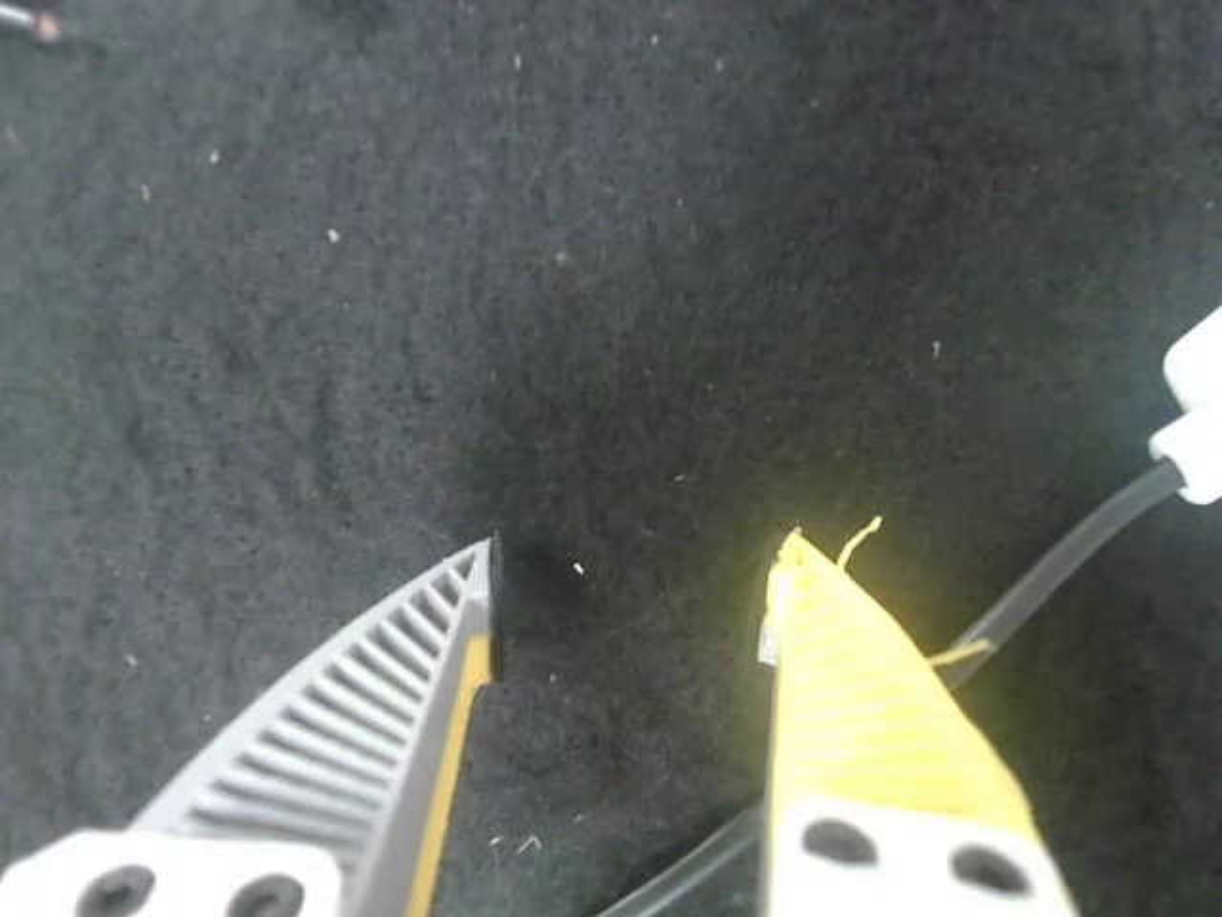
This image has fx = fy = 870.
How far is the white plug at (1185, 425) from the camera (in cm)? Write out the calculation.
Real size: about 2.3 cm
Endpoints: (1185, 335), (1185, 497)
Size in pixels = 497 - 335 = 162 px
Depth = focal length * real size / size in pixels = 870 * 2.3 / 162 = 12.4 cm
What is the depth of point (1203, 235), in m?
0.120
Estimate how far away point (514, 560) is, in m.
0.122
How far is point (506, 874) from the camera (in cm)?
12.9
